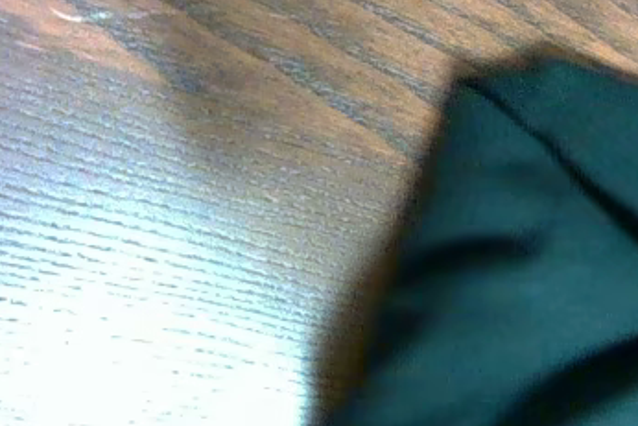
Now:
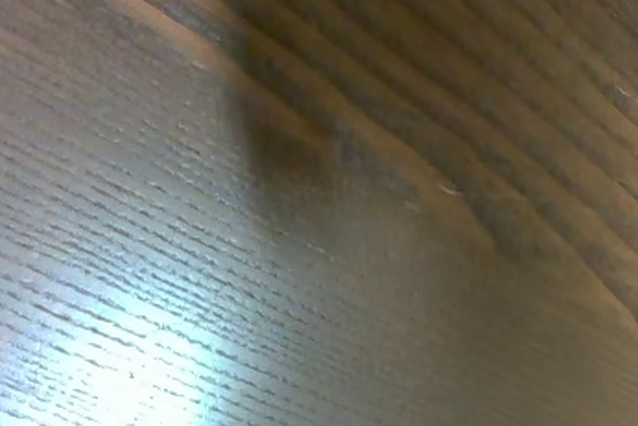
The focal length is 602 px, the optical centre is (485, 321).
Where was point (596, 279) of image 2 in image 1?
[319, 102]
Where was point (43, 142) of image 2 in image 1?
out of view
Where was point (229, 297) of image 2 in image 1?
out of view
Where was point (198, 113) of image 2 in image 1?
out of view
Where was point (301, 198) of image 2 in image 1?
out of view
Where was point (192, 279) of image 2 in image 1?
out of view
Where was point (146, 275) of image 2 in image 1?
out of view
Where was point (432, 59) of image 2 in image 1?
out of view
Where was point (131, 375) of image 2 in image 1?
out of view
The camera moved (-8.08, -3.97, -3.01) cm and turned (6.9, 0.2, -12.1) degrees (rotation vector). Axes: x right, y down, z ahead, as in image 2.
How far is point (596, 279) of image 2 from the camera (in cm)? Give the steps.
In image 1: (319, 102)
Lens distortion: small
Corrected for the turn = (319, 102) rotated by (-6.9, -0.2, 12.1) degrees = (363, 152)
Shift in x = 363 − 596 = -233 px
Pixels from centre = 363 − 485 = -122 px
Depth = (focal length × move right − pixels from centre × move ahead) / shift = (602 × (-8.08) − (-122) × (-3.01)) / (-233) = (-4864.16 − 367.22) / (-233) = -5231.38 / (-233) = 22.5 cm
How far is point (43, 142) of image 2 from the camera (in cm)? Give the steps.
In image 1: out of view, so can't triangulate
Estimated depth ≈ 16.0 cm
